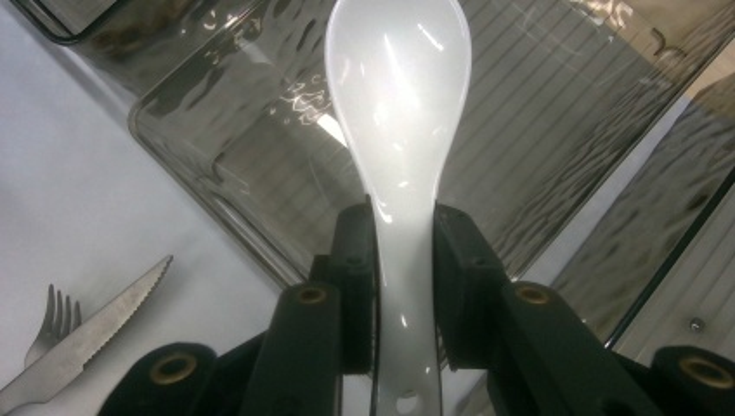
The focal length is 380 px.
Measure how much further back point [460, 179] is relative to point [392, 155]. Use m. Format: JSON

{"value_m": 0.139}

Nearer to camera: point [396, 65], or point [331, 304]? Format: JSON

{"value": "point [331, 304]"}

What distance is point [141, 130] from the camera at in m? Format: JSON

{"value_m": 0.148}

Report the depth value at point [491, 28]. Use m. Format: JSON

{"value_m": 0.236}

